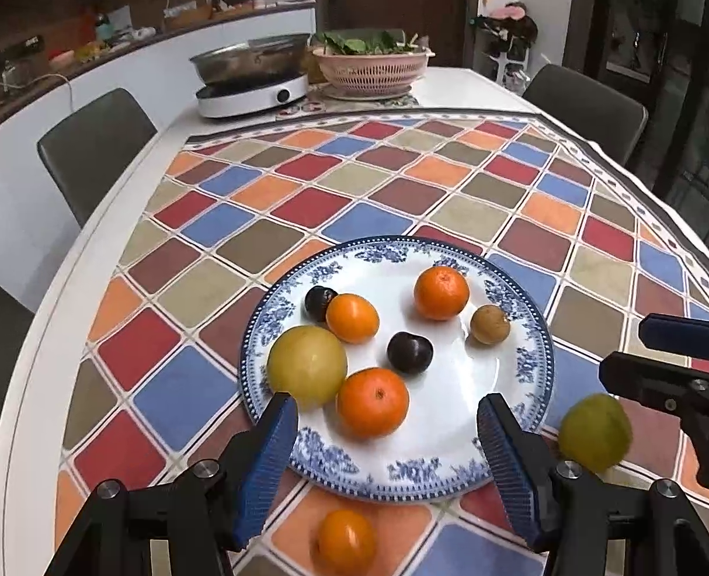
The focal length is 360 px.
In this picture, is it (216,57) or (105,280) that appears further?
(216,57)

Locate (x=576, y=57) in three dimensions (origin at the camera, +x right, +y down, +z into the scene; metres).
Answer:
(1.088, -1.213, 1.297)

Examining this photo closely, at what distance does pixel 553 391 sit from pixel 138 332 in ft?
1.082

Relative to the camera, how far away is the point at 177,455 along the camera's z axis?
0.651 ft

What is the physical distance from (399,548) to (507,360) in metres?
0.142

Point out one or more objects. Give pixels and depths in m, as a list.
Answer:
- checkered tablecloth [449,191]: 0.395 m

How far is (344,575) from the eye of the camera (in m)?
0.146

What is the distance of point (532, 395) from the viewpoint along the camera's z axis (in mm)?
201

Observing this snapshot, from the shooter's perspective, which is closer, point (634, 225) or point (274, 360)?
point (274, 360)

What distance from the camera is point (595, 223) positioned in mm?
353

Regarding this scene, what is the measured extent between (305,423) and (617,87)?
2.260m

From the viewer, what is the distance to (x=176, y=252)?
34.7 cm

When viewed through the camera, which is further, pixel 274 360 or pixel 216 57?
pixel 216 57

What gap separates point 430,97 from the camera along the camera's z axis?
699 mm

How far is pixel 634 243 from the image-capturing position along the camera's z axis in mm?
326

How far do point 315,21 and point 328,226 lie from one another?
5.509 feet

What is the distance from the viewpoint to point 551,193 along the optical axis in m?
0.398

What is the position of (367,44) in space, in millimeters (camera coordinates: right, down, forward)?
(16, -579, 713)
